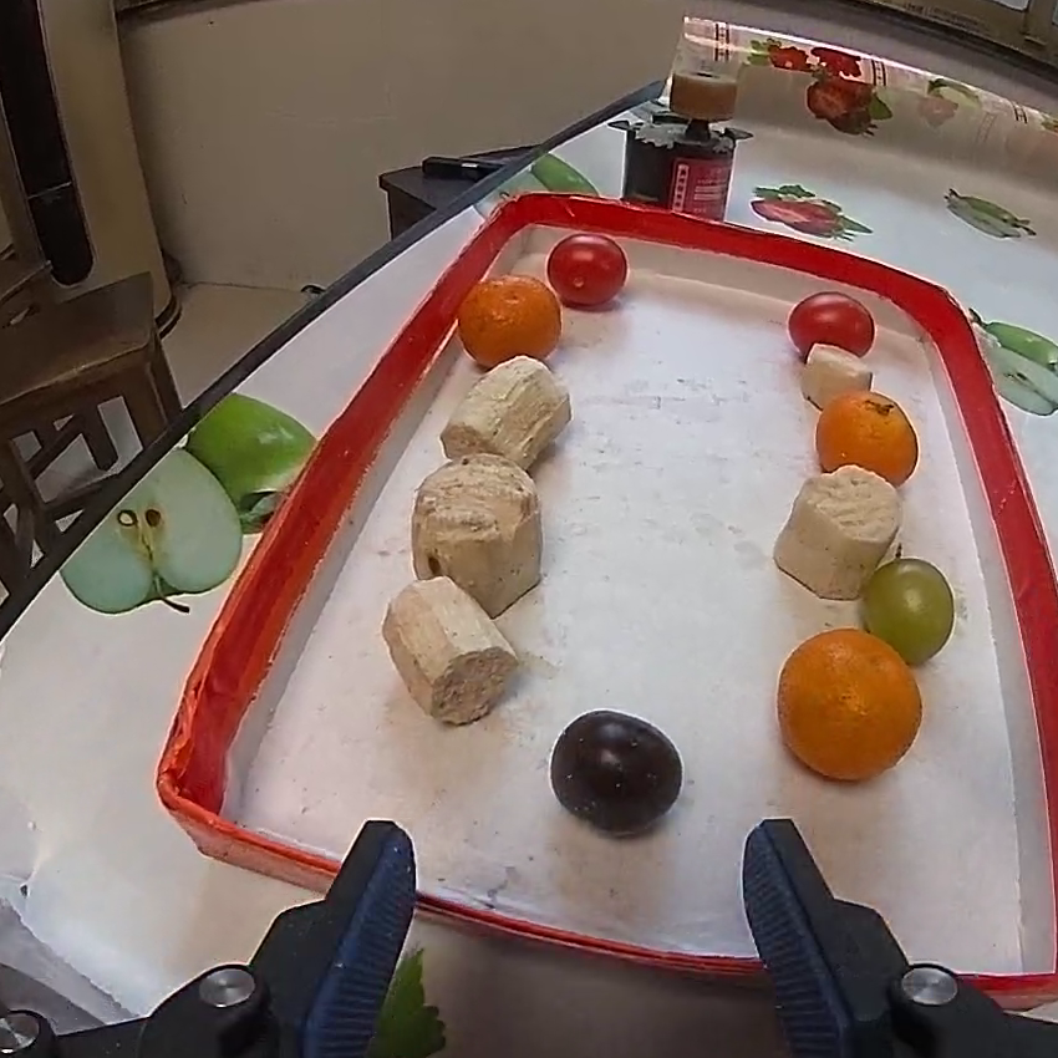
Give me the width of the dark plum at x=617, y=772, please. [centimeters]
It's about 2.8 cm across.
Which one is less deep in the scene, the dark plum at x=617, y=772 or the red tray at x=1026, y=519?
The dark plum is the nearer one.
